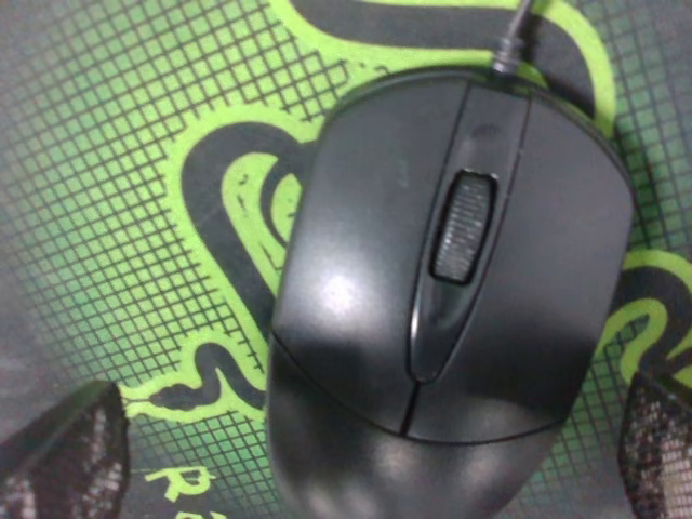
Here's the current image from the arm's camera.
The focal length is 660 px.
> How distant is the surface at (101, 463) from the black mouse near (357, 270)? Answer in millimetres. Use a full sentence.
Measured point to point, the black mouse near (357, 270) and the surface at (101, 463) are 56 mm apart.
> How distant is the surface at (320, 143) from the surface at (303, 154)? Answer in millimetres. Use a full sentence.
Measured point to point, the surface at (303, 154) and the surface at (320, 143) are 18 mm apart.
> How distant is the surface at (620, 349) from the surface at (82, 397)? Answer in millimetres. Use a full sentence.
Measured point to point, the surface at (82, 397) and the surface at (620, 349) are 109 mm apart.
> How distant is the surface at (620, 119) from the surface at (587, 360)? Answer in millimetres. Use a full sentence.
Measured point to point, the surface at (587, 360) and the surface at (620, 119) are 46 mm apart.
